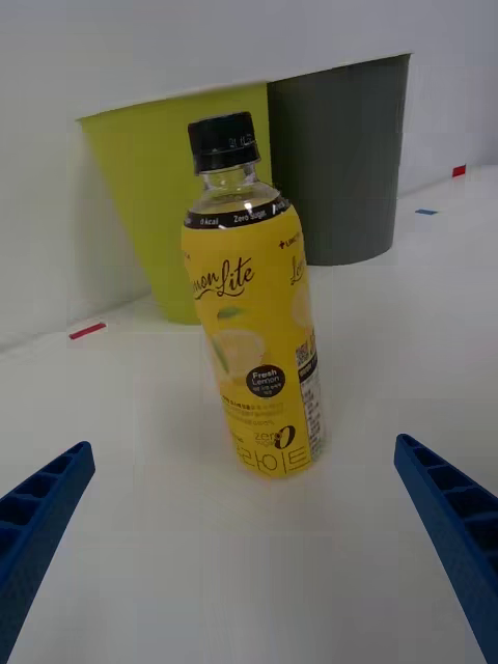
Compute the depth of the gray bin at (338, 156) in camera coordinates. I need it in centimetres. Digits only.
47.6
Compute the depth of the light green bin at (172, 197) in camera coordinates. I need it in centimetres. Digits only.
38.8
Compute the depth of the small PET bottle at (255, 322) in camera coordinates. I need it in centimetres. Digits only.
20.2
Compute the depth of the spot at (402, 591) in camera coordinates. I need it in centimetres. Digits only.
18.4
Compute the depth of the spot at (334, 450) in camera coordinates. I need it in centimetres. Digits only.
27.1
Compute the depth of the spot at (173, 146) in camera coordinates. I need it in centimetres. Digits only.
36.1
